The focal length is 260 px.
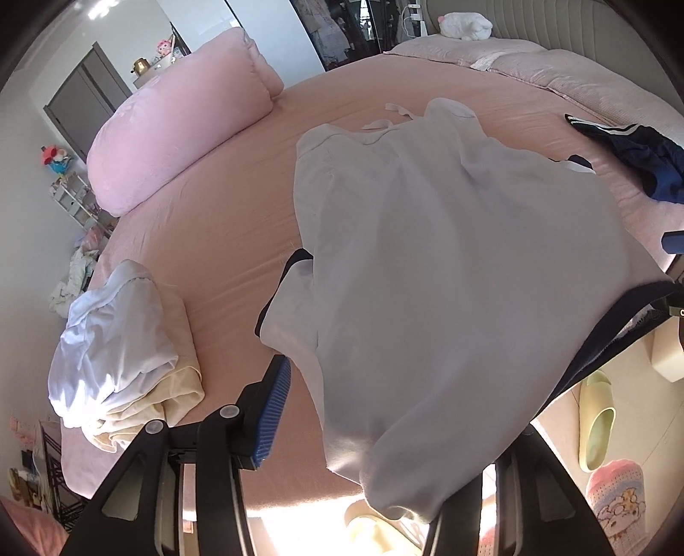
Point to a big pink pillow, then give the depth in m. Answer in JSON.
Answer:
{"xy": [180, 124], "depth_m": 0.600}

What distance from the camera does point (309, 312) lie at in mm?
209

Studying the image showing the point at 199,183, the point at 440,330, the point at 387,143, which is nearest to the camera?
the point at 440,330

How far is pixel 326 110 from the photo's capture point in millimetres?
551

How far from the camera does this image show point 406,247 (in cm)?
20.1

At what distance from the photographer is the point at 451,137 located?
270 mm

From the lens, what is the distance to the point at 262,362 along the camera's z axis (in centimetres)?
22.8

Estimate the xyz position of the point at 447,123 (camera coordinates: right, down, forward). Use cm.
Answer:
(15.1, -23.3, 28.7)

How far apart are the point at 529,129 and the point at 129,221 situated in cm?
120.3

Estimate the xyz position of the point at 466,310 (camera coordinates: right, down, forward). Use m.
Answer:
(0.077, 0.011, 0.146)

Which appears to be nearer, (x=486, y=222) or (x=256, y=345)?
(x=486, y=222)

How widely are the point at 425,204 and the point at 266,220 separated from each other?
0.22 m

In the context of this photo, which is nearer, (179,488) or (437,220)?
(179,488)

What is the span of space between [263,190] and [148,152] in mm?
622

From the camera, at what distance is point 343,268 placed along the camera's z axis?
0.702 feet

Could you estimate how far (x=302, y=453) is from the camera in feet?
0.56

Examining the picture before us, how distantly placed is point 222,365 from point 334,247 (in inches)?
6.38

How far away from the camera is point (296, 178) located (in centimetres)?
36.9
